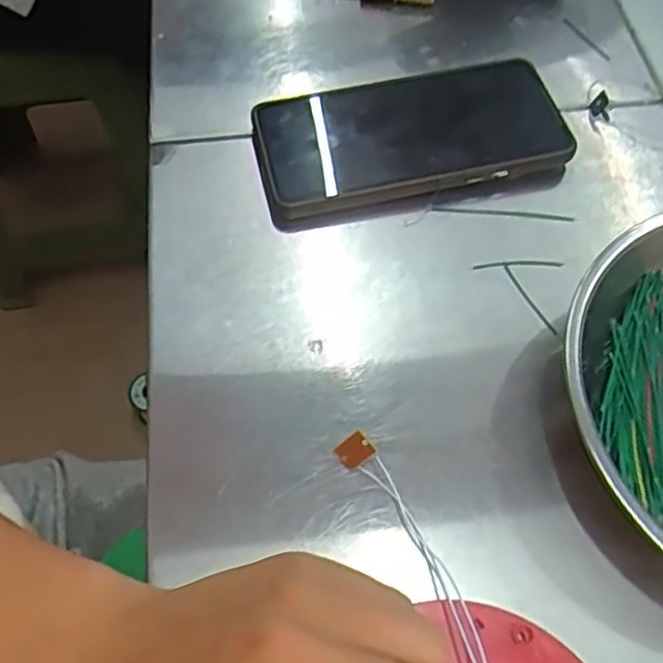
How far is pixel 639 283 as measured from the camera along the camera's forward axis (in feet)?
1.067

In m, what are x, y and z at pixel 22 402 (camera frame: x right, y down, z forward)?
(-0.573, 0.132, 1.274)

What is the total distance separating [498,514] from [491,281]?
4.49 inches

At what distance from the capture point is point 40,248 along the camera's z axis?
120.9 cm

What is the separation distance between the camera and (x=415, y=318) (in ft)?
1.072

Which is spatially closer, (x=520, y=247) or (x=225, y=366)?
(x=225, y=366)

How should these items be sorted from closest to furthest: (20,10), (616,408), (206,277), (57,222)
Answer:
(616,408)
(206,277)
(20,10)
(57,222)

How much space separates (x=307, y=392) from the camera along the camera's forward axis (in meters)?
0.309

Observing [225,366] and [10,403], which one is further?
[10,403]

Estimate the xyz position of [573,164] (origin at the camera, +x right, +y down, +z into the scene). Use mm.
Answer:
(132, -91, 377)

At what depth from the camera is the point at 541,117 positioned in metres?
0.374

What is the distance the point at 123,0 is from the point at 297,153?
1.996 feet

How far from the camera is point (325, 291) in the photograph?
33.6cm

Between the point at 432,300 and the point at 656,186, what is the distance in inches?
5.81

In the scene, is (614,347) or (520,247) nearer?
(614,347)

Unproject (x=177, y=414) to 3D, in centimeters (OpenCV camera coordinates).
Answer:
(-6.8, 3.6, 30.3)

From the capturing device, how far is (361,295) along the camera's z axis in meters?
0.334

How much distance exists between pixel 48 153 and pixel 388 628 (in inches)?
54.27

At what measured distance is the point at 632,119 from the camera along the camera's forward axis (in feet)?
1.300

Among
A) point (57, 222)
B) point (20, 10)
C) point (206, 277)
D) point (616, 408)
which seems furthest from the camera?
point (57, 222)

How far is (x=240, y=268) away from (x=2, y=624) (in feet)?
0.606

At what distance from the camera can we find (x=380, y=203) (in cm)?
36.2

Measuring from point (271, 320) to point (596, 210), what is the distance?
0.182 metres
